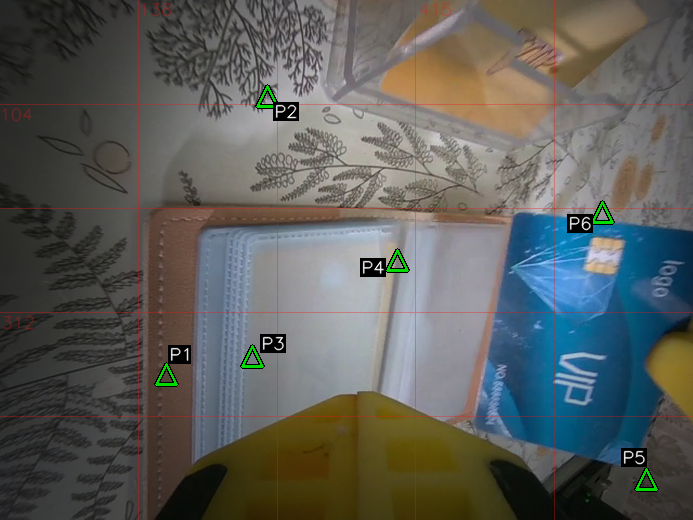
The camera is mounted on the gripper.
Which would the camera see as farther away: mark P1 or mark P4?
mark P4
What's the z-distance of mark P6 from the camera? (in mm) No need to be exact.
282 millimetres
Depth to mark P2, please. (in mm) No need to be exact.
113 millimetres
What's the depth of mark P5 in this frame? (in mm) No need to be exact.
637 millimetres
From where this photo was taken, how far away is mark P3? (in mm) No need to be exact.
119 millimetres
